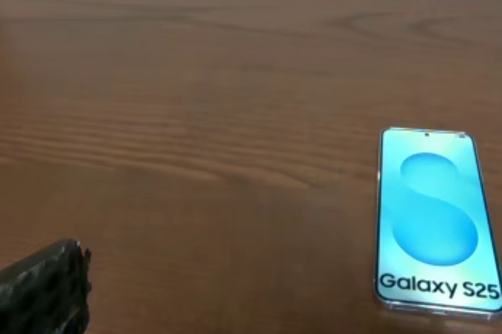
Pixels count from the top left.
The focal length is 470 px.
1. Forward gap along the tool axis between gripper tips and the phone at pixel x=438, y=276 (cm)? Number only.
12.1
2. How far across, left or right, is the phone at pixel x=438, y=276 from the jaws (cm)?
right: 7.5
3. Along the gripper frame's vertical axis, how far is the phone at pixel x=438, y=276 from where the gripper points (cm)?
down: 13.0
